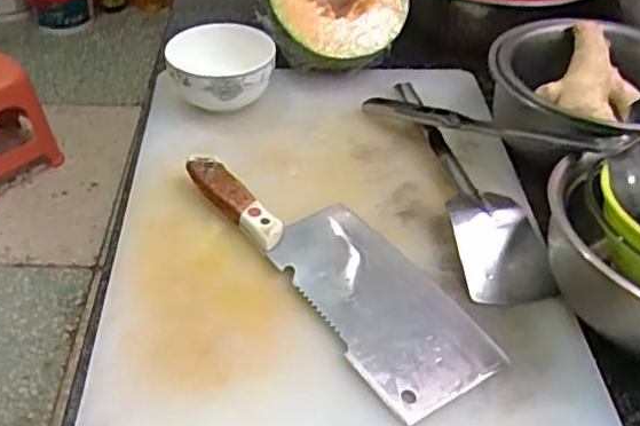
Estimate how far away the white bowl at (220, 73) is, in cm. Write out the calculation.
Opposite edges: (165, 66), (274, 66)
Actual size ≈ 11.6 cm
Apparent size = 274 - 165 = 109 px
Focal length ≈ 640 px
Distance from the camera = focal length * actual size / apparent size = 640 * 11.6 / 109 = 68.1 cm
